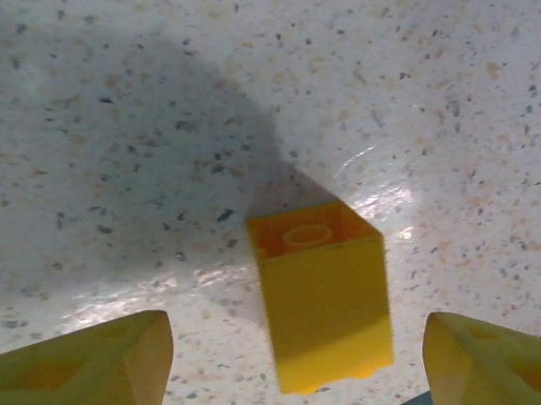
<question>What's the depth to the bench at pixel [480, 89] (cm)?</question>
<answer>around 12.3 cm</answer>
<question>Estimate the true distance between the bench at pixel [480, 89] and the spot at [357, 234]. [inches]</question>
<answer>around 2.5 in</answer>
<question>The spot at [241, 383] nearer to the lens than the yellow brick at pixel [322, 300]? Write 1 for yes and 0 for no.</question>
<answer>0</answer>
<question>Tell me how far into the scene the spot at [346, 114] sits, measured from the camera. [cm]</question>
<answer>around 11.8 cm</answer>
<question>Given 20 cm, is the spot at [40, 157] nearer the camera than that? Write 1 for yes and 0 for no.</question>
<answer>1</answer>
